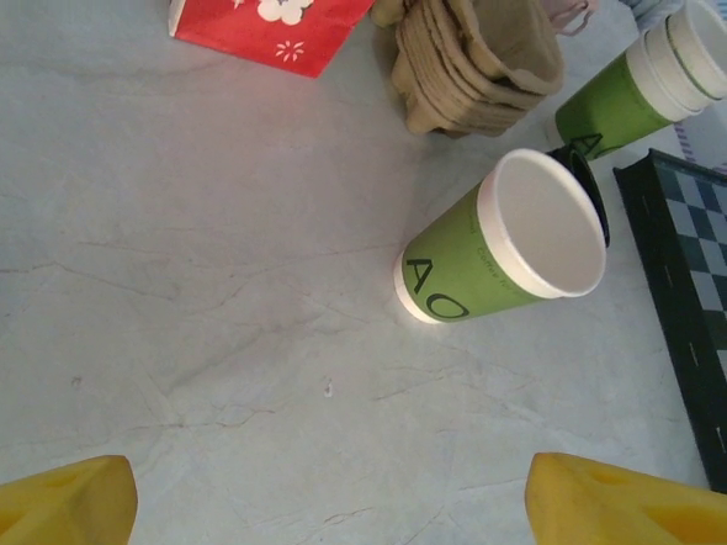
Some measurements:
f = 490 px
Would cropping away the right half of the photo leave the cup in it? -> no
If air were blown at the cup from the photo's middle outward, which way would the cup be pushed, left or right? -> right
